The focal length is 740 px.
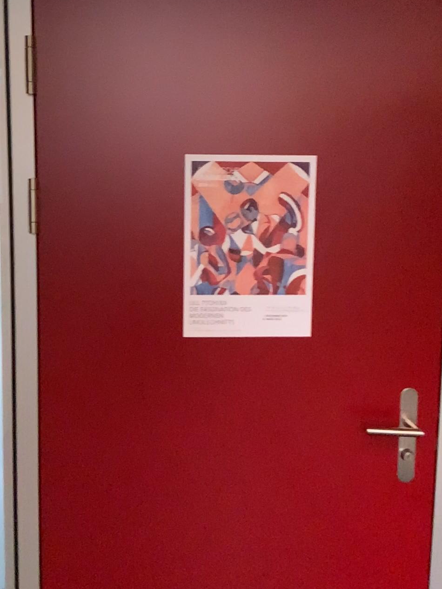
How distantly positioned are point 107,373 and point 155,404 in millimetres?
136

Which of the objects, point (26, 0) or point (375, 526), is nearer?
point (26, 0)

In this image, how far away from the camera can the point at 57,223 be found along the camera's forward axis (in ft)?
5.35

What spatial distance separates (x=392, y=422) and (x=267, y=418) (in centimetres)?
30

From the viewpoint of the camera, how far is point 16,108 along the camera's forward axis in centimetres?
158

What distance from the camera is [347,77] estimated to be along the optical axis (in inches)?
64.3

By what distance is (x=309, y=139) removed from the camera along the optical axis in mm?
1653

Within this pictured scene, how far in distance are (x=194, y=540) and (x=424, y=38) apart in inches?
50.4

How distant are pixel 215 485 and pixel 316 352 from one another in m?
0.40

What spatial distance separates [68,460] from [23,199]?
614 millimetres

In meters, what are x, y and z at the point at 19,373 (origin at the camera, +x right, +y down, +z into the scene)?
(-0.46, 0.18, 1.69)

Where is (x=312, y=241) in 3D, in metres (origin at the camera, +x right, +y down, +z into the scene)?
(0.21, -0.12, 1.70)

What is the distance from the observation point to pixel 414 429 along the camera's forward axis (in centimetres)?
182

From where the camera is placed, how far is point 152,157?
5.33 feet

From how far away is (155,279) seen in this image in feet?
5.51

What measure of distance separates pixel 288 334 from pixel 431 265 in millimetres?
370

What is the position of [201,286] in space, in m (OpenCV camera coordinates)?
(-0.05, -0.02, 1.69)

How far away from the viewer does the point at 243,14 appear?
1.58 meters

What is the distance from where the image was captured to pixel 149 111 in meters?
1.60
